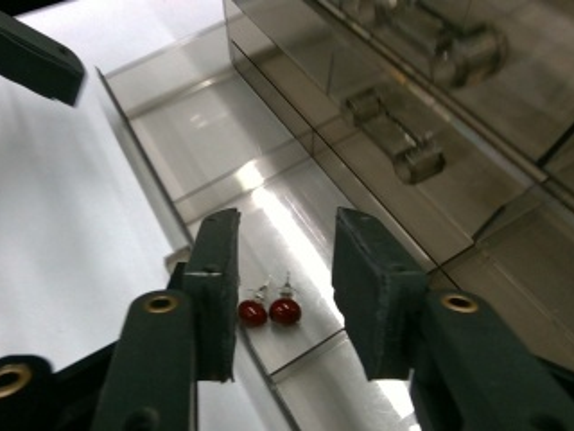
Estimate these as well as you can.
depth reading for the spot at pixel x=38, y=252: 15 cm.
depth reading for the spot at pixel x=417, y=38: 9 cm.
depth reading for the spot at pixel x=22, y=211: 17 cm.
